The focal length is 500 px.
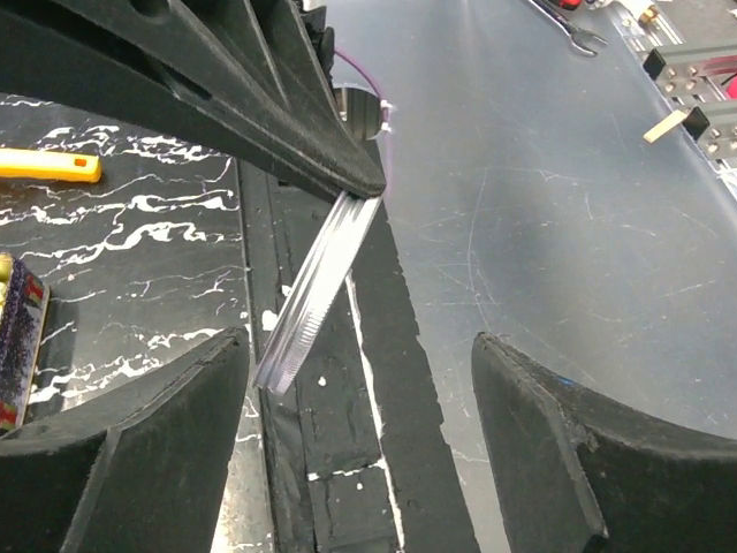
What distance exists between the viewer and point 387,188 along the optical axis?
53.6 centimetres

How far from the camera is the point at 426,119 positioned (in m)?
0.59

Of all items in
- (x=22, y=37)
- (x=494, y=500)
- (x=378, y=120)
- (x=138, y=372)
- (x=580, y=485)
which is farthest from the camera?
(x=378, y=120)

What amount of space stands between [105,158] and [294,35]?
18.01 inches

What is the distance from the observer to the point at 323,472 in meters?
0.39

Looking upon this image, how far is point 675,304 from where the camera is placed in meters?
0.48

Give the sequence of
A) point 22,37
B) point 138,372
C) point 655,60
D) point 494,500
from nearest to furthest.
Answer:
point 22,37
point 494,500
point 138,372
point 655,60

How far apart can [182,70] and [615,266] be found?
476 mm

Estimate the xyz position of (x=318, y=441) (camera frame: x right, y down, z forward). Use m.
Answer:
(-0.041, 0.135, 0.406)

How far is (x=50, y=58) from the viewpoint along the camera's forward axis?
0.12 m

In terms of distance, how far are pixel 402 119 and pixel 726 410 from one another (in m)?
0.44

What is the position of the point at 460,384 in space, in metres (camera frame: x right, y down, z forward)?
(0.079, 0.093, 0.430)

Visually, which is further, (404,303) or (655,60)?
(655,60)

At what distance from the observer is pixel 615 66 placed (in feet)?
2.16

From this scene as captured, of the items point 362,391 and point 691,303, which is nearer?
point 362,391

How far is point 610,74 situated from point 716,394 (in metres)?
0.43

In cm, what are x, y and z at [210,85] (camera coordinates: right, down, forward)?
(-4.3, -5.2, 13.6)

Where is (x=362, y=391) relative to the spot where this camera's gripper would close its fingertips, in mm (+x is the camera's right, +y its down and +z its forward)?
(-2, 79, 278)

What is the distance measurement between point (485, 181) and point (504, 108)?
0.12 meters

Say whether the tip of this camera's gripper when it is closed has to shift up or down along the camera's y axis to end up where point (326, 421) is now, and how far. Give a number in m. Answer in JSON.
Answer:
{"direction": "down", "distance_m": 0.102}

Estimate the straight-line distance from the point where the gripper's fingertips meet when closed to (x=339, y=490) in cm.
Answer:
28.1

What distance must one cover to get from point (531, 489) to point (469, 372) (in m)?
0.34

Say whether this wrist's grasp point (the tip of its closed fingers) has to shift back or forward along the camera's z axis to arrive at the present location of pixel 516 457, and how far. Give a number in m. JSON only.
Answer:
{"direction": "back", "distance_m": 0.041}

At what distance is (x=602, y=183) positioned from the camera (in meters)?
0.56

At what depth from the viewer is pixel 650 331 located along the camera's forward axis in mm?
466

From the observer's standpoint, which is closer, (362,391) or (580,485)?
(580,485)

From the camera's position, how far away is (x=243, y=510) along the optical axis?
0.37m
